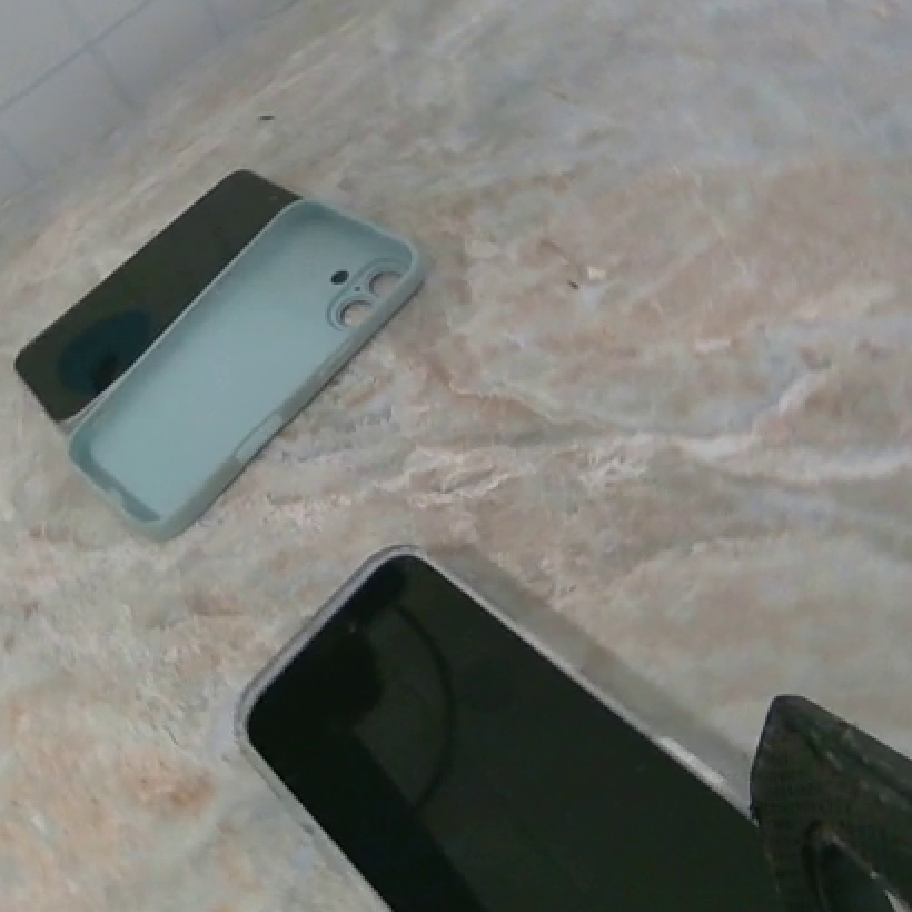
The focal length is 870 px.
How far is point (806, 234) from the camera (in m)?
0.288
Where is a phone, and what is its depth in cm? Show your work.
Pixel: (67, 365)
Edges: (35, 396), (267, 182)
Size in the image = √((267 − 35)² + (396 − 182)²) = 316 px
Physical size ≈ 14.4 cm
Depth = focal length × physical size ÷ size in the image = 870 × 14.4 ÷ 316 = 39.6 cm
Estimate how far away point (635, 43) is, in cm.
39.0
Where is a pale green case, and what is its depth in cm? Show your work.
Pixel: (261, 339)
Edges: (108, 499), (372, 226)
Size in the image = √((372 − 108)² + (499 − 226)²) = 380 px
Physical size ≈ 15.2 cm
Depth = focal length × physical size ÷ size in the image = 870 × 15.2 ÷ 380 = 34.8 cm
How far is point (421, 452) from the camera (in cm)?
29.1
